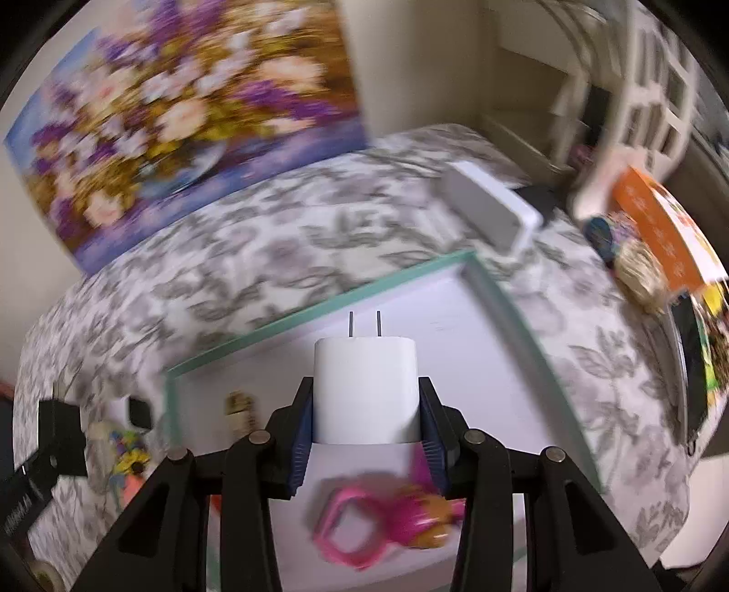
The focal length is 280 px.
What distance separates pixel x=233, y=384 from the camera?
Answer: 21.6 centimetres.
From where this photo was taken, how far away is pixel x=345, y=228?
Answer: 28.5 centimetres.
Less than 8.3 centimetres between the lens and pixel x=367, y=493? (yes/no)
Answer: No.
